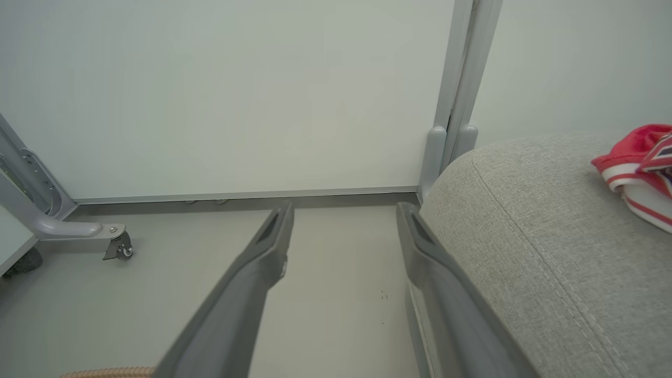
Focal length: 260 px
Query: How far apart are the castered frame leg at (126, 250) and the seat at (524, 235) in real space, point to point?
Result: 0.763 m.
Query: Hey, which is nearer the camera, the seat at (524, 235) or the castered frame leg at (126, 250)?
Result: The seat.
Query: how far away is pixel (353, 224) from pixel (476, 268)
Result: 0.442 m.
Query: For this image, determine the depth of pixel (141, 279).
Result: 0.560 m.
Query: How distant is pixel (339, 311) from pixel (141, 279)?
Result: 0.448 m.
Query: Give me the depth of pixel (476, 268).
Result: 0.218 m.
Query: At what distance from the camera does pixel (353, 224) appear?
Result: 0.653 m.
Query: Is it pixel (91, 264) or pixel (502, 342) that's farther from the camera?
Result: Pixel (91, 264).
